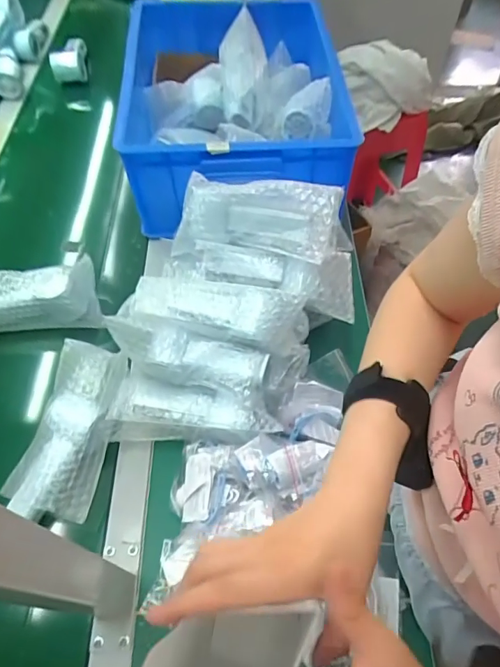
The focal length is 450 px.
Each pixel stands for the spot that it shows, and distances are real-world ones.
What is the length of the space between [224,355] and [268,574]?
30.1 cm

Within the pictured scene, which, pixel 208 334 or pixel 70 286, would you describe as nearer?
pixel 208 334

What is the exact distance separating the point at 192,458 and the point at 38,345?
34.3 cm

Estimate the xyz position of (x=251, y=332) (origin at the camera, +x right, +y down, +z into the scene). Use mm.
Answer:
(3, 0, 503)

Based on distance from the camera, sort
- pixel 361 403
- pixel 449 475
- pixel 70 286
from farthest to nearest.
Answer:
pixel 70 286 > pixel 361 403 > pixel 449 475

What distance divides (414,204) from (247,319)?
3.143ft

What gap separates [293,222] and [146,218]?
283mm

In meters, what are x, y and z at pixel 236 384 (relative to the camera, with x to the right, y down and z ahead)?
(-0.015, 0.057, 0.499)

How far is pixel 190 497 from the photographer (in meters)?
0.477

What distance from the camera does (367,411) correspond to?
12.44 inches

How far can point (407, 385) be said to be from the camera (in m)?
0.323

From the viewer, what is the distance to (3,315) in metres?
0.636

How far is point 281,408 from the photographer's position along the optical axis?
0.520 meters

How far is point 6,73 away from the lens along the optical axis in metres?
0.964

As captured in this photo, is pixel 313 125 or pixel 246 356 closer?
pixel 246 356

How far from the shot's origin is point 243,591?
0.234 m

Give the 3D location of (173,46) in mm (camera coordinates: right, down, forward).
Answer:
(-148, -560, 939)

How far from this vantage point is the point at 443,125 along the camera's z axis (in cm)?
225.0

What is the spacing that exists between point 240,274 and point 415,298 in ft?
0.789

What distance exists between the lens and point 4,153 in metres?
0.925

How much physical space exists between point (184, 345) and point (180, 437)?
110 mm

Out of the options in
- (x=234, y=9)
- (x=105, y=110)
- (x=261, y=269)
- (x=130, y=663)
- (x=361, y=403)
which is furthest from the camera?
(x=105, y=110)

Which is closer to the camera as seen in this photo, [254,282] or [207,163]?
[254,282]
